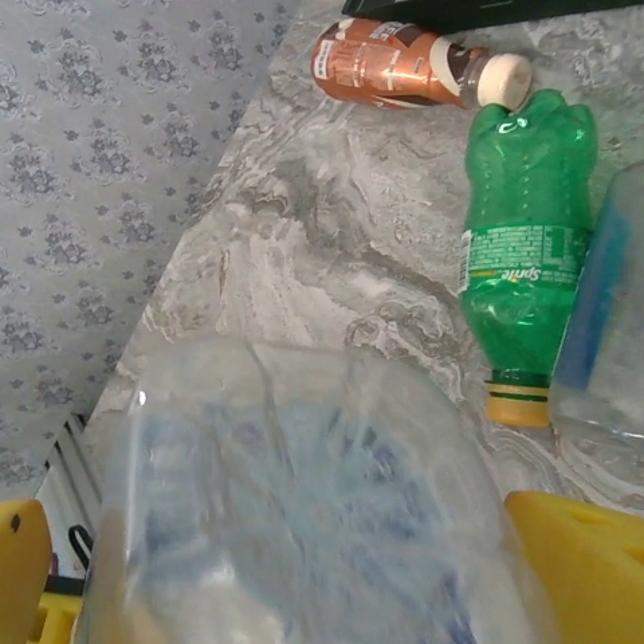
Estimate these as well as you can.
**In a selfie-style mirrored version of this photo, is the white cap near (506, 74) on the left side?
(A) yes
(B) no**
A

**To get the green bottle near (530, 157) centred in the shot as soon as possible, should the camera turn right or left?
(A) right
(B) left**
A

